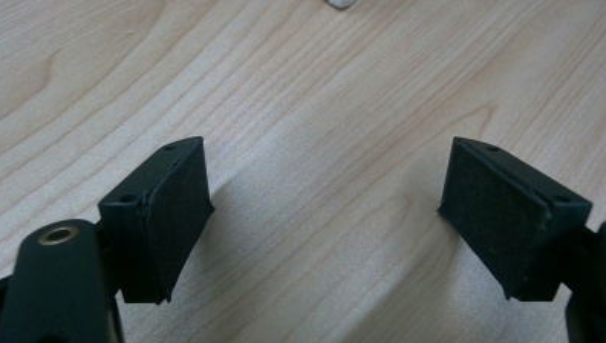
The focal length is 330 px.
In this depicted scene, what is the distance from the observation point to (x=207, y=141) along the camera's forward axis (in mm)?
115

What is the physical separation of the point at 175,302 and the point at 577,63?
0.557 feet

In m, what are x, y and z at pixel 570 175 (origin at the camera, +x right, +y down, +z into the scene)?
(0.090, 0.001, 0.110)

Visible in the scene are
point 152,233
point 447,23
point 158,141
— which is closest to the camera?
point 152,233

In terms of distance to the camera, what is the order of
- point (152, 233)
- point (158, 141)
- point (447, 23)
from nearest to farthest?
point (152, 233) < point (158, 141) < point (447, 23)

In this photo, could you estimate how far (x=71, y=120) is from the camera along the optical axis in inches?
4.67

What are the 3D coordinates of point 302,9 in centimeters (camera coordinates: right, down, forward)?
(0.0, -6.9, 14.1)

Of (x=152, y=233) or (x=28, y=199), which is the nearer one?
(x=152, y=233)

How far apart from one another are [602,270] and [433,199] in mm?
51

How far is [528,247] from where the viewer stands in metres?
0.068

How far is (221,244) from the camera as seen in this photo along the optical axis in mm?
101

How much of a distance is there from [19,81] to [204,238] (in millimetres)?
97

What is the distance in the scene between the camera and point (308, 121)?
118mm

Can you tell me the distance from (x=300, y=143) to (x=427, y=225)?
0.049 metres

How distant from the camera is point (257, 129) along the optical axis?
117 millimetres

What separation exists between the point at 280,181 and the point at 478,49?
3.80 inches

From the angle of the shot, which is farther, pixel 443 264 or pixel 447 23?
pixel 447 23

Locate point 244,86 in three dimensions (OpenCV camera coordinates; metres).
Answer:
(-0.022, -0.032, 0.125)

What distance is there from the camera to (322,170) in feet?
0.364

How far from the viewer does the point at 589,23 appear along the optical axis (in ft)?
0.454

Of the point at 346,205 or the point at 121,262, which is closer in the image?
the point at 121,262

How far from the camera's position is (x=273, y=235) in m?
0.102

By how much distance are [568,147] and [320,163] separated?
0.087m
